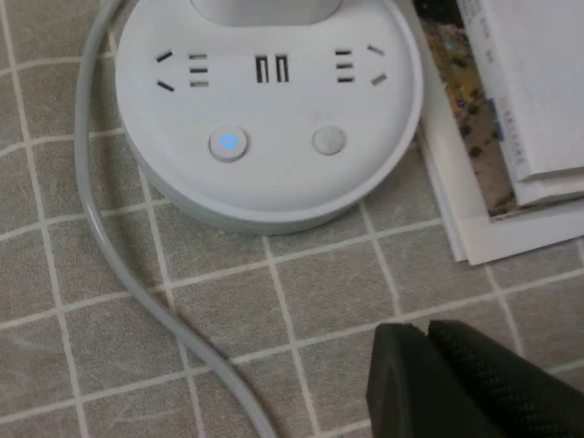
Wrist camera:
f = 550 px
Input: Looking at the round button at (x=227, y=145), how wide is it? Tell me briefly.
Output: From the image, the width of the round button at (x=227, y=145) is estimated at 1.5 cm.
